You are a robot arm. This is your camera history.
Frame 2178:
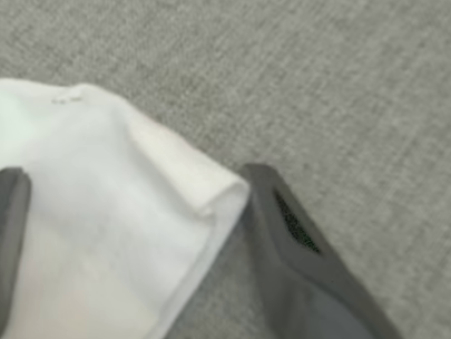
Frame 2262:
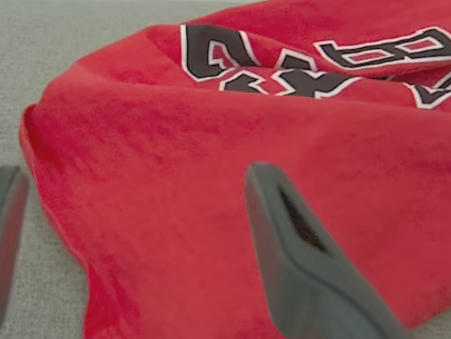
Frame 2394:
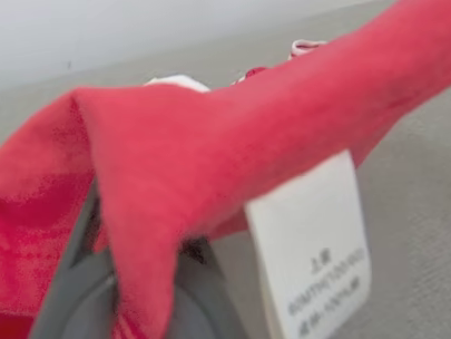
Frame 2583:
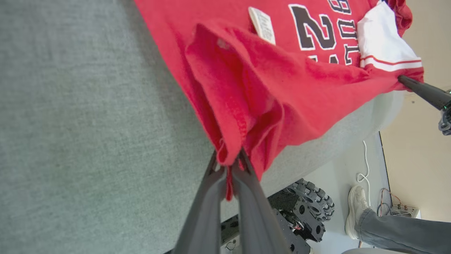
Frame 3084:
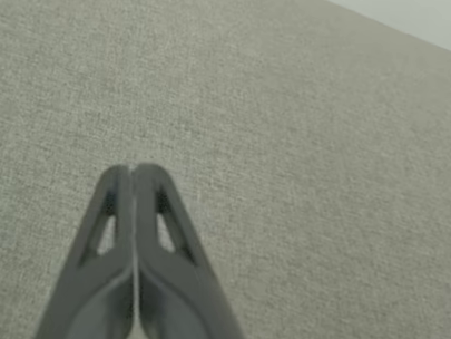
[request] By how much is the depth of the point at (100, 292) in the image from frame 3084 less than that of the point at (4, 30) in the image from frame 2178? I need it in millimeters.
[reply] 57 mm
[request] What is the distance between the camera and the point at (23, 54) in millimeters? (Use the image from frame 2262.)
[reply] 344 mm
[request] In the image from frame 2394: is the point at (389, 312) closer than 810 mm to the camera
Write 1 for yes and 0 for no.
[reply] 1
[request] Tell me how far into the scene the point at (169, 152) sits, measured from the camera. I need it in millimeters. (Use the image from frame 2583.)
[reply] 105 mm
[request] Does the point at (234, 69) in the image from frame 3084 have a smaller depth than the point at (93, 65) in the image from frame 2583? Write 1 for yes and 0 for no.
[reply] 0
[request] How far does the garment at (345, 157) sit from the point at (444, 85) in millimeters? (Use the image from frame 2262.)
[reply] 102 mm
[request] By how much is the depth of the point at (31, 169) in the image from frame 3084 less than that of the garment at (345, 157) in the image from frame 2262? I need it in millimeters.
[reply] 53 mm
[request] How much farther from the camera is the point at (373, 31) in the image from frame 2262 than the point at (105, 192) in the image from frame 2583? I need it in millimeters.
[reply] 236 mm
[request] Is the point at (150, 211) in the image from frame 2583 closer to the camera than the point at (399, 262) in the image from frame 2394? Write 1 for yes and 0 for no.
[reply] 1
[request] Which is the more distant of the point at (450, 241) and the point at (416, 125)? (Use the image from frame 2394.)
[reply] The point at (416, 125)
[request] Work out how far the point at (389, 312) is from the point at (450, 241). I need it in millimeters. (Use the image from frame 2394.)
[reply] 84 mm
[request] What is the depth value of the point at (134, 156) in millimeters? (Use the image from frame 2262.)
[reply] 233 mm
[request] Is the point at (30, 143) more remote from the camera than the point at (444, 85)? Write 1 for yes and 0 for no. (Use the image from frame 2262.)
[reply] 0
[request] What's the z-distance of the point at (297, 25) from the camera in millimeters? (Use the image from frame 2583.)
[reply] 167 mm
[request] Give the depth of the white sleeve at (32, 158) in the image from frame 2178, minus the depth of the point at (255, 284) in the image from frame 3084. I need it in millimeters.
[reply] -100 mm
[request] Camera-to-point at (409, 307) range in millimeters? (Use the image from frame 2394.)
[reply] 382 mm
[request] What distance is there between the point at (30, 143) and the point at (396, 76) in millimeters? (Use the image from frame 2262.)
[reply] 195 mm
